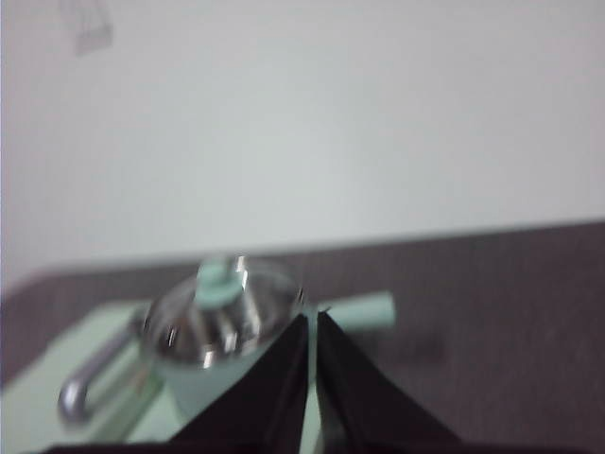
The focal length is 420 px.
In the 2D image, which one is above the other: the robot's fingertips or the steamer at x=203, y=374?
The robot's fingertips.

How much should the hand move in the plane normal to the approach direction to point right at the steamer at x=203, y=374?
Left: 8.7 centimeters; down: 16.7 centimeters.

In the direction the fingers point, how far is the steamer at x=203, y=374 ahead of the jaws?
Approx. 17.7 centimeters.

